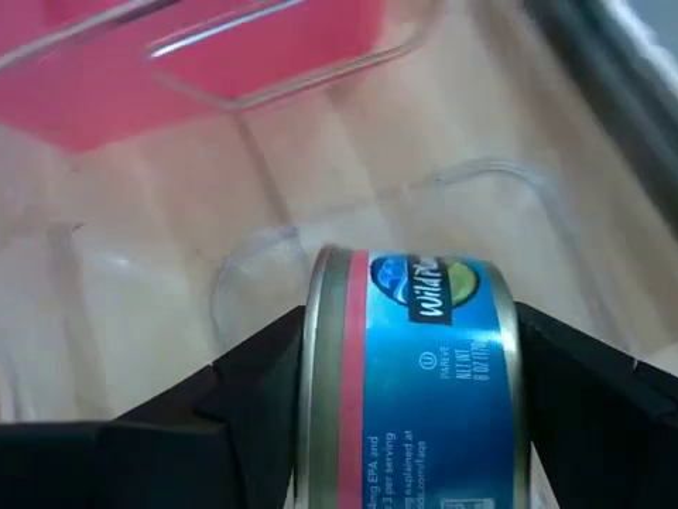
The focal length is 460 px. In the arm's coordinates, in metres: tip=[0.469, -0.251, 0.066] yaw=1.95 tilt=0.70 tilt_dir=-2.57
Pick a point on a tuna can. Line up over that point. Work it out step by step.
Tuna can: pixel (406, 375)
Going straight down, the gripper lands at: (418, 328)
Offset right in the picture ≈ -0.002 m
Offset up in the picture ≈ -0.012 m
Picture right, in the arm's axes = (cos(yaw), sin(yaw)) = (cos(1.95), sin(1.95)) = (-0.370, 0.929)
Picture up, in the arm's axes = (-sin(yaw), cos(yaw)) = (-0.929, -0.370)
Move = offset right × picture right + offset up × picture up = -0.002 × (-0.370, 0.929) + (-0.012) × (-0.929, -0.370) = (0.012, 0.003) m
Goal = tip + move = (0.469, -0.251) + (0.012, 0.003) = (0.481, -0.248) m
Length of the move = √(0.012² + 0.003²) = 0.012 m
Already lined up (within 0.02 m)? 0.012 < 0.02, so yes
